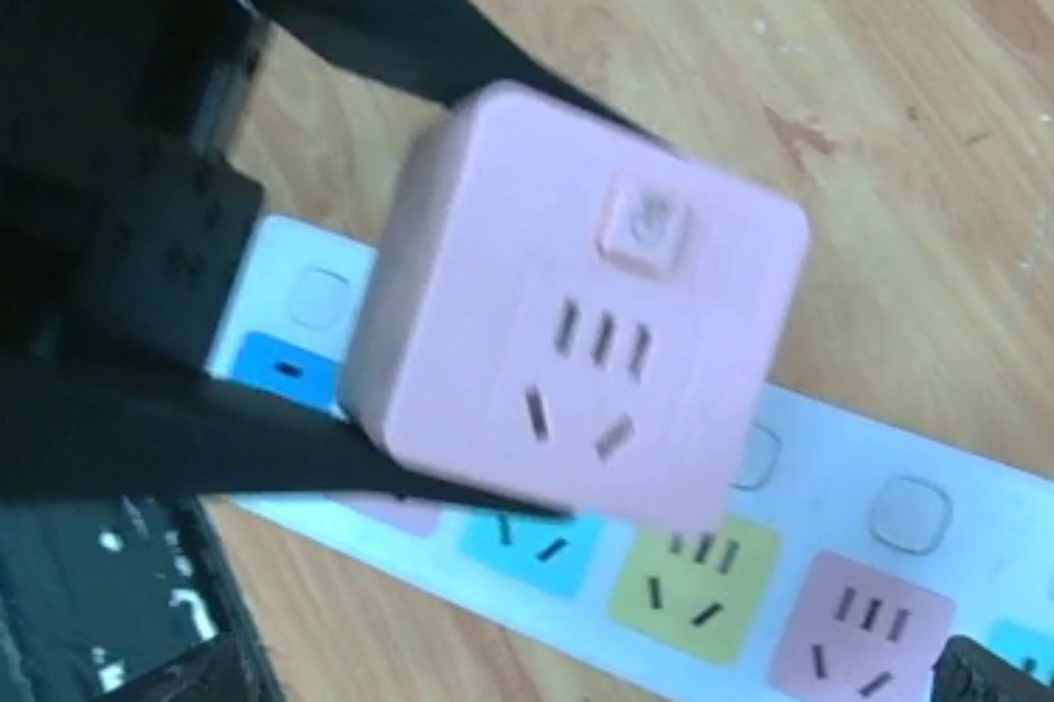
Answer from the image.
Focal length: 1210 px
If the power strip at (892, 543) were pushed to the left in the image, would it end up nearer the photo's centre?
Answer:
Yes
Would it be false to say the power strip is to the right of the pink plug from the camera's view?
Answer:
No
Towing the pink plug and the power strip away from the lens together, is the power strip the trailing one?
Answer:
No
